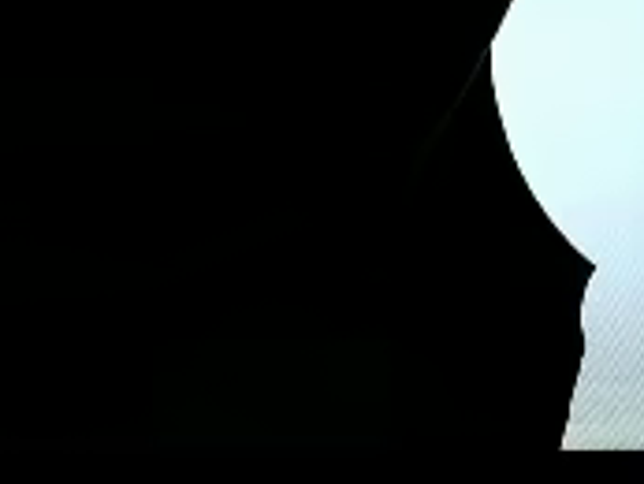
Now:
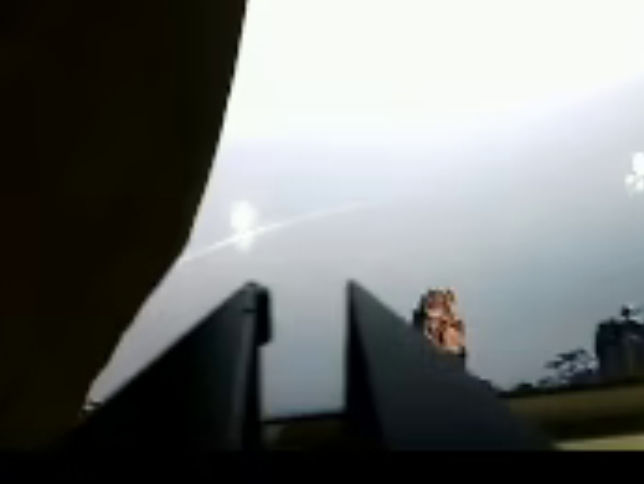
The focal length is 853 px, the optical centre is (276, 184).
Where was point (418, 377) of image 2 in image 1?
on the gripper
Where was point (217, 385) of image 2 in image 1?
on the gripper
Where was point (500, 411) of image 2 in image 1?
on the gripper
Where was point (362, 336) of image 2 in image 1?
on the gripper
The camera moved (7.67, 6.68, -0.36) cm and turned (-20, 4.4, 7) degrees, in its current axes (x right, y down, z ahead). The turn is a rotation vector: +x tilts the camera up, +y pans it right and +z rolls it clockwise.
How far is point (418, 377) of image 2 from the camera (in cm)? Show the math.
Same point in image 1: it moves with the camera, so can't triangulate
Depth ≈ 14.2 cm
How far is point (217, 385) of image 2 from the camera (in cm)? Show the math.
Same point in image 1: it moves with the camera, so can't triangulate
Depth ≈ 14.3 cm
